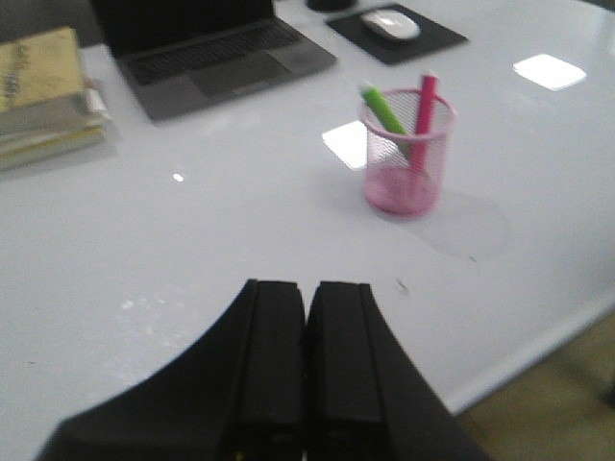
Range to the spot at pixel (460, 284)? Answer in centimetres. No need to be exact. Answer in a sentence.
The depth of the spot at pixel (460, 284) is 42 cm.

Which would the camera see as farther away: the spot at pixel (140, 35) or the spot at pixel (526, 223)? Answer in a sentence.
Of the two, the spot at pixel (140, 35) and the spot at pixel (526, 223), the farther is the spot at pixel (140, 35).

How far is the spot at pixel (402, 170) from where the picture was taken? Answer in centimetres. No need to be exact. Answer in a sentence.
From the look of it, the spot at pixel (402, 170) is 44 cm from the camera.

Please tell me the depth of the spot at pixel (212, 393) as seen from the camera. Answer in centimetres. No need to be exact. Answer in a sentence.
From where the picture was taken, the spot at pixel (212, 393) is about 7 cm away.

